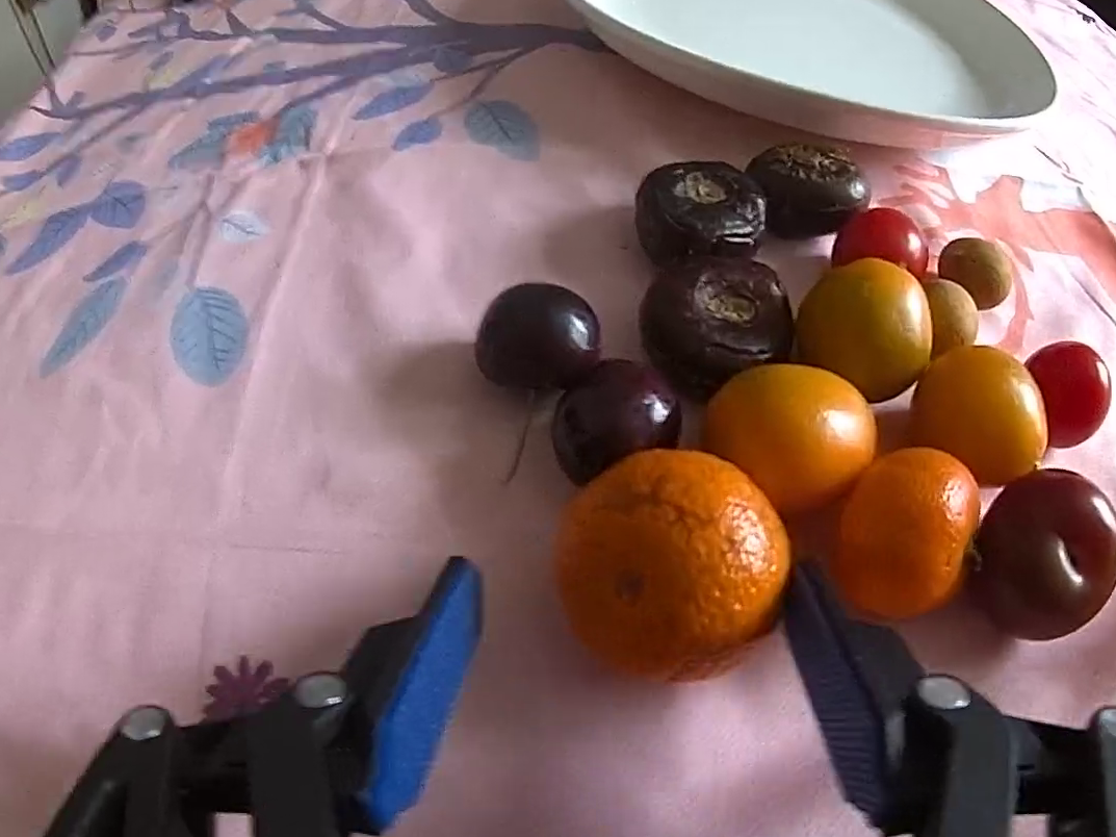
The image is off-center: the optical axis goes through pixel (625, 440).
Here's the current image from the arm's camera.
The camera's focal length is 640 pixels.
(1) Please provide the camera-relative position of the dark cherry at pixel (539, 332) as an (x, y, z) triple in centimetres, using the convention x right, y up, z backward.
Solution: (-2.1, 1.7, -14.9)
